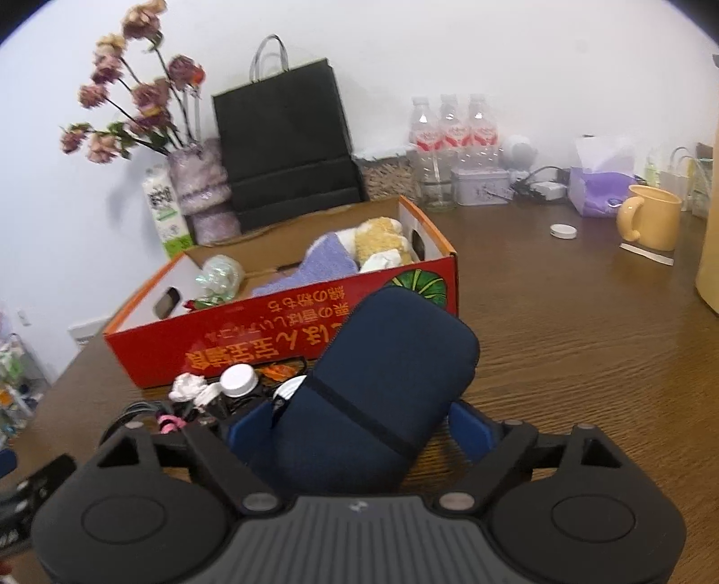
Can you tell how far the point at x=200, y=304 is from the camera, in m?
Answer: Its depth is about 0.336 m.
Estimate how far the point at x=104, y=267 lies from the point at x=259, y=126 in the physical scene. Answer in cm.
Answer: It's about 73.1 cm.
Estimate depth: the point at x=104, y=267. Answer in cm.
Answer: Roughly 84.4 cm.
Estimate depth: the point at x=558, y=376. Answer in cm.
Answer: That's 21.6 cm.
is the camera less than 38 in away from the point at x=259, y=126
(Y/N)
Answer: Y
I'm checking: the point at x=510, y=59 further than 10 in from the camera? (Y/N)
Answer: Y
